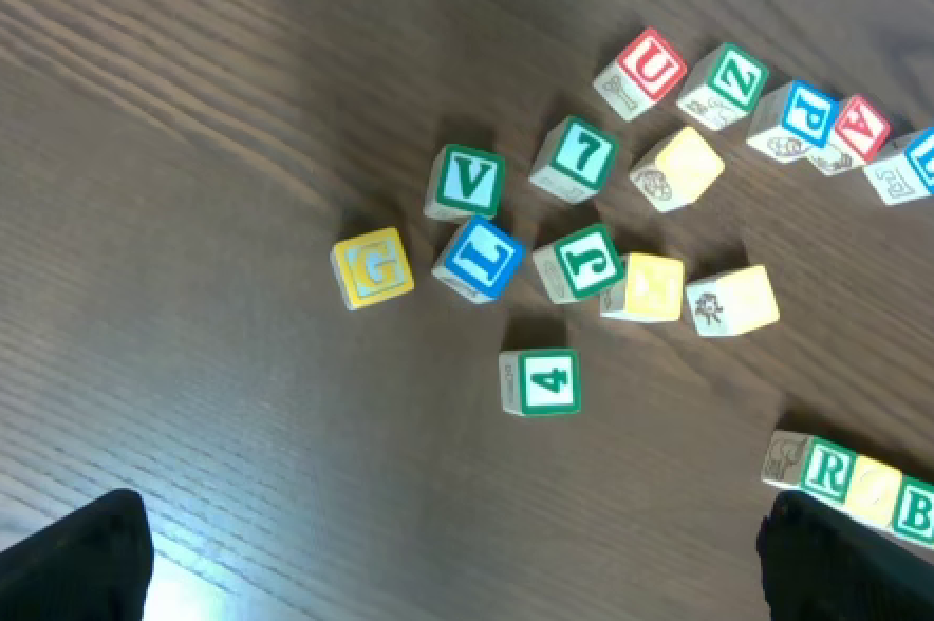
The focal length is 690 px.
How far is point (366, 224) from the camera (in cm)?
34.2
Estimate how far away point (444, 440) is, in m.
0.341
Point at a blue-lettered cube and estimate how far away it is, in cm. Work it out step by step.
Pixel: (476, 267)
Opposite edges: (458, 293), (499, 231)
Apparent size = √((499 − 458)² + (293 − 231)²) = 74 px
Real size ≈ 3.5 cm
Depth = focal length × real size / apparent size = 690 × 3.5 / 74 = 32.6 cm
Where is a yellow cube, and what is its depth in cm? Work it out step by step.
Pixel: (679, 170)
Opposite edges: (649, 198), (706, 141)
Apparent size = √((706 − 649)² + (198 − 141)²) = 81 px
Real size ≈ 4.0 cm
Depth = focal length × real size / apparent size = 690 × 4.0 / 81 = 34.1 cm
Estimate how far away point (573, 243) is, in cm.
33.3
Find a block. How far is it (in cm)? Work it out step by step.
Pixel: (645, 72)
Opposite edges: (619, 54), (663, 97)
Apparent size = √((663 − 619)² + (97 − 54)²) = 62 px
Real size ≈ 3.1 cm
Depth = focal length × real size / apparent size = 690 × 3.1 / 62 = 34.5 cm
